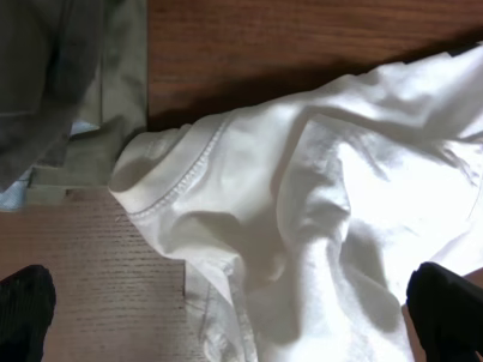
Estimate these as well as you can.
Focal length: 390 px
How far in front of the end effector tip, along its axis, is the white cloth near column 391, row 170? The white cloth near column 391, row 170 lies ahead of the gripper tips, along the gripper axis, by 0.105 meters.
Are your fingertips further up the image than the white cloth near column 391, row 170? No.
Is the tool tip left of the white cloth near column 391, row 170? yes
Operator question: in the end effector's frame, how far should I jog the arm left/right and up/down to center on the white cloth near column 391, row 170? The sideways and vertical offset from the gripper's axis to the white cloth near column 391, row 170 is 0.082 meters right and 0.027 meters down.
